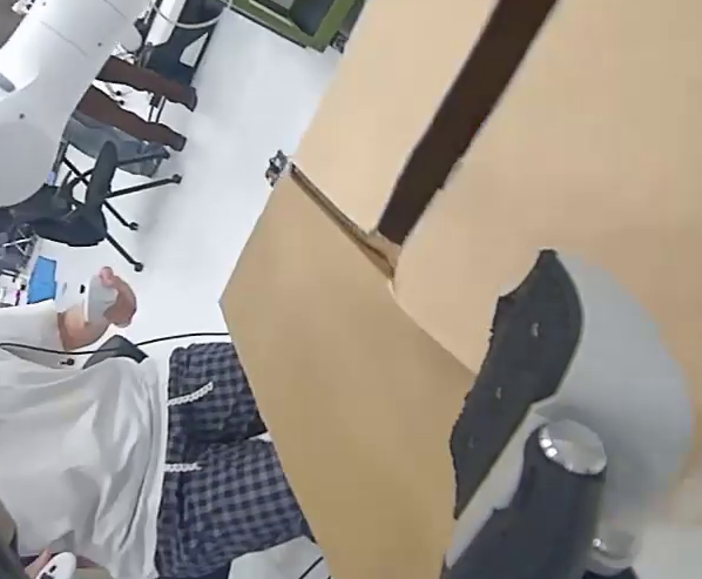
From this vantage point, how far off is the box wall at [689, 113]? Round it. 18 centimetres from the camera.
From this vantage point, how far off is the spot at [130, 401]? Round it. 92 centimetres from the camera.
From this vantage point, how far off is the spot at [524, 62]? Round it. 23 centimetres from the camera.
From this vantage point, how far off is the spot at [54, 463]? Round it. 80 centimetres from the camera.
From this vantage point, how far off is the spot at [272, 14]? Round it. 168 centimetres from the camera.
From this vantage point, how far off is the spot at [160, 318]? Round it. 256 centimetres from the camera.
